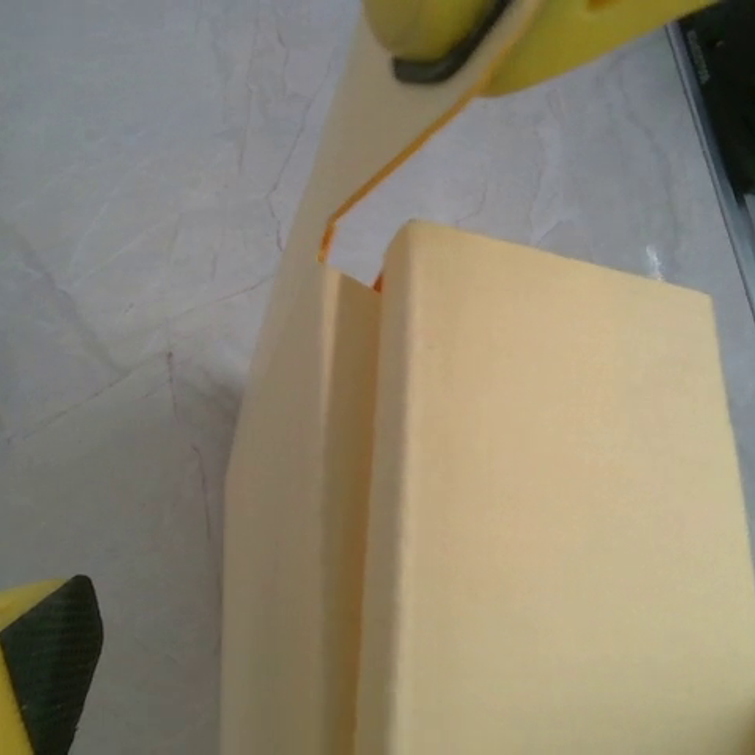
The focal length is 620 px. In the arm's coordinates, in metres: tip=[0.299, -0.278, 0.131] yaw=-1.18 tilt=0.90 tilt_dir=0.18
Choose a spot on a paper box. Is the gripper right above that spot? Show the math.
Paper box: at (537, 521)
Going straight down, the gripper lands at: (358, 613)
Error right in the picture ~ 0.005 m
Error up in the picture ~ 0.005 m
Picture right, in the arm's axes = (cos(yaw), sin(yaw)) = (cos(-1.18), sin(-1.18)) = (0.381, -0.925)
Picture up, in the arm's axes = (-sin(yaw), cos(yaw)) = (0.925, 0.381)
Move = error right * picture right + error up * picture up = 0.005 * (0.381, -0.925) + 0.005 * (0.925, 0.381) = (0.007, -0.003) m
New position = tip + move = (0.299, -0.278) + (0.007, -0.003) = (0.306, -0.281) m
Distance to move = sqrt(0.007**2 + (-0.003)**2) = 0.008 m
Lined up (within 0.02 m)? 0.008 < 0.02, so yes
